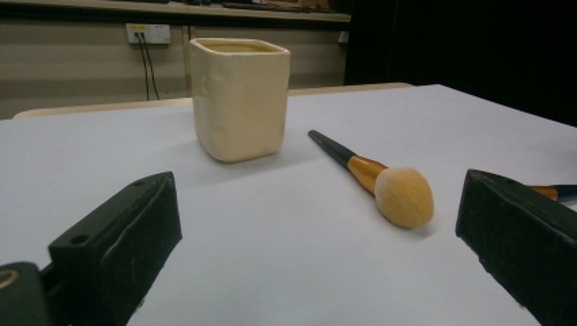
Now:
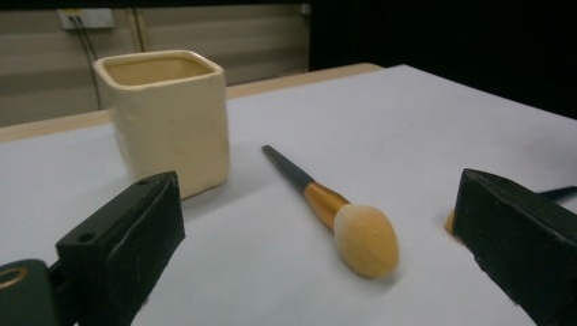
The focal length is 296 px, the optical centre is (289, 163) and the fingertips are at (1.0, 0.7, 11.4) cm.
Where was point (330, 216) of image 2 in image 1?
[372, 180]
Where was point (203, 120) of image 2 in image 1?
[270, 90]
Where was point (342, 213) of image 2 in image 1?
[383, 173]
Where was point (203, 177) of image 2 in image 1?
[261, 142]
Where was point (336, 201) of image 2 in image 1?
[377, 167]
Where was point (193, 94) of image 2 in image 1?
[267, 66]
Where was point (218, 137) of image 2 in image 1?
[279, 109]
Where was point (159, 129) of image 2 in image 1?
[237, 92]
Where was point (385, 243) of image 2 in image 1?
[422, 194]
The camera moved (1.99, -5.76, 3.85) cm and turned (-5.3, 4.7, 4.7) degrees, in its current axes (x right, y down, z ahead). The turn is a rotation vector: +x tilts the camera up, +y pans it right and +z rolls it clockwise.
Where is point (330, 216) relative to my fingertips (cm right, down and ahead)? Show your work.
Match in image 1: (372, 180)
Lens distortion: small
Without the rotation = (372, 180) rotated by (5.3, -4.7, -4.7) degrees = (346, 147)
Shift in y = 147 - 216 = -69 px
Pixels from centre = 147 - 163 = -16 px
Depth = (focal length * move down - pixels from centre * move ahead) / shift = (296 * (-5.76) - (-16) * 3.85) / (-69) = (-1704.96 - (-61.6)) / (-69) = -1643.36 / (-69) = 23.8 cm
Right of the camera = (x - centre x) * depth / focal length = (330 - 289) * 23.8 / 296 = 3.3 cm
Down from the camera = (y - centre y) * depth / focal length = (216 - 163) * 23.8 / 296 = 4.3 cm
Offset = (right, down, depth) - fingertips = (3.3, 4.3, 23.8) - (1.0, 0.7, 11.4) = (2.3, 3.6, 12.4) cm
Between the fingers? no
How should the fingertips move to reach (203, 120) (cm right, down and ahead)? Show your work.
Match in image 1: (270, 90)
Lens distortion: small
Without the rotation = (270, 90) rotated by (5.3, -4.7, -4.7) degrees = (237, 62)
Shift in y = 62 - 120 = -58 px
Pixels from centre = 62 - 163 = -101 px
Depth = (focal length * move down - pixels from centre * move ahead) / shift = (296 * (-5.76) - (-101) * 3.85) / (-58) = (-1704.96 - (-388.85)) / (-58) = -1316.11 / (-58) = 22.7 cm
Right of the camera = (x - centre x) * depth / focal length = (203 - 289) * 22.7 / 296 = -6.6 cm
Down from the camera = (y - centre y) * depth / focal length = (120 - 163) * 22.7 / 296 = -3.3 cm
Offset = (right, down, depth) - fingertips = (-6.6, -3.3, 22.7) - (1.0, 0.7, 11.4) = (-7.6, -4.0, 11.3) cm
Between the fingers? no
